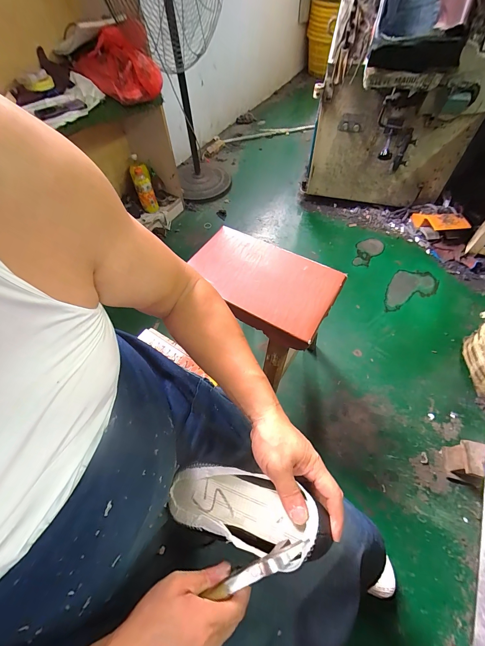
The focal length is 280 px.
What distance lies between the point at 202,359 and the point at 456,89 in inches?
57.74

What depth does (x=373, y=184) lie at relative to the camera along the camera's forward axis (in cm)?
153.8

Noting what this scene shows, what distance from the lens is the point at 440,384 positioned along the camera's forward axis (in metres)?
1.06

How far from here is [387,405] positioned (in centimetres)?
101.8

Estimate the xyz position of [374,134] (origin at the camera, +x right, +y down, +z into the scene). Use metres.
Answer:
(0.631, -0.902, 1.346)

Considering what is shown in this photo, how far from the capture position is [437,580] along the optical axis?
0.76m

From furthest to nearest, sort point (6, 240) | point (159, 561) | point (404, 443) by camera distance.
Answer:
point (404, 443) → point (159, 561) → point (6, 240)

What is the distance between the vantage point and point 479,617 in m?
0.26

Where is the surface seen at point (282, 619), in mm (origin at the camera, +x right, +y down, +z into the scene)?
(54, 402, 381)

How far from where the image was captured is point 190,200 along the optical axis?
1.72 m

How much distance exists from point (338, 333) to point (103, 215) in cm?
107.3

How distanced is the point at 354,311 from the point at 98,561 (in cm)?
119.0

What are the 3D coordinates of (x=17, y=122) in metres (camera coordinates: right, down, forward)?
(-0.139, -0.124, 0.175)

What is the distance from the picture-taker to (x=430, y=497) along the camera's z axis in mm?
864

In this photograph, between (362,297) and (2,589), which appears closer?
(2,589)

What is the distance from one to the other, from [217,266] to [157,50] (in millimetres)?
1150

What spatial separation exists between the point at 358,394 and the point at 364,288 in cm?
53.3

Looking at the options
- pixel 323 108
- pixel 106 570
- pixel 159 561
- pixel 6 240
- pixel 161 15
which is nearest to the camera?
pixel 6 240

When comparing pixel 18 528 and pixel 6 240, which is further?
pixel 18 528

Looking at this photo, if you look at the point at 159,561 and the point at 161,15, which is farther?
the point at 161,15

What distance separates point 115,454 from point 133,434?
2.9 centimetres

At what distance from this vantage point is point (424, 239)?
1.50 metres

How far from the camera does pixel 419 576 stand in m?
0.77
